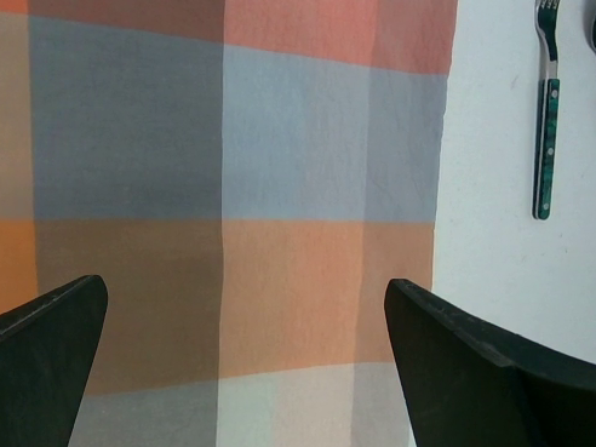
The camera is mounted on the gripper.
> depth of point x=368, y=99
[1] 9.8 cm
[2] 14.6 cm
[3] 32.4 cm
[4] 21.7 cm
[3] 32.4 cm
> Which is the more distant of point x=522, y=322 and point x=546, y=423?
[1] point x=522, y=322
[2] point x=546, y=423
[1] point x=522, y=322
> I need to know: is point x=102, y=61 nearer the camera than point x=583, y=305 is?
[1] No
[2] Yes
[2] Yes
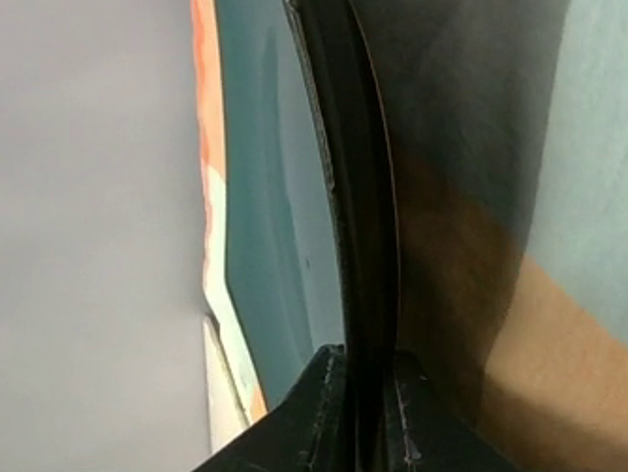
> depth of point x=581, y=294
[1] 10.6 cm
[2] 23.2 cm
[1] 10.6 cm
> Which is the more distant of point x=546, y=188 and point x=100, y=93?
[1] point x=100, y=93
[2] point x=546, y=188
[1] point x=100, y=93
> I need to know: is point x=581, y=454 nearer the camera than point x=168, y=463 is?
[1] Yes
[2] No
[1] Yes
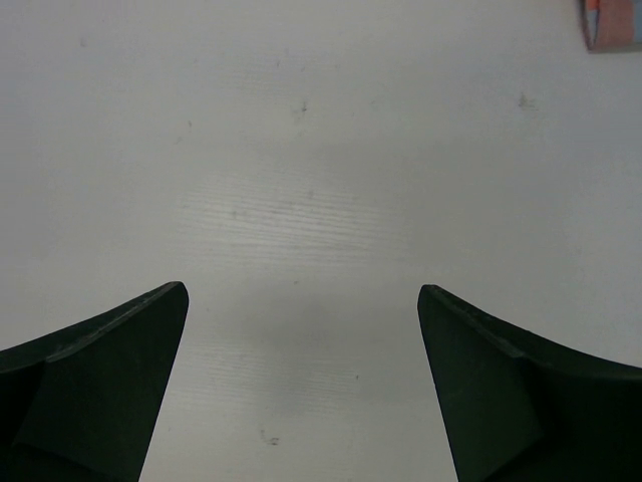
> depth of point x=562, y=134
[1] 136.9 cm
[2] 53.7 cm
[3] 85.7 cm
[4] 33.6 cm
[4] 33.6 cm
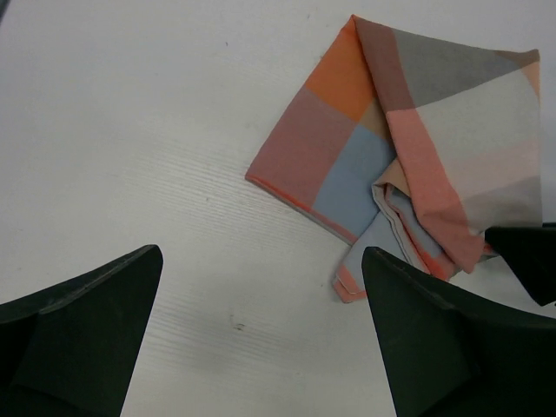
> depth of point x=470, y=187
[1] 31.5 cm
[2] 21.5 cm
[3] 67.9 cm
[4] 46.2 cm
[1] 31.5 cm
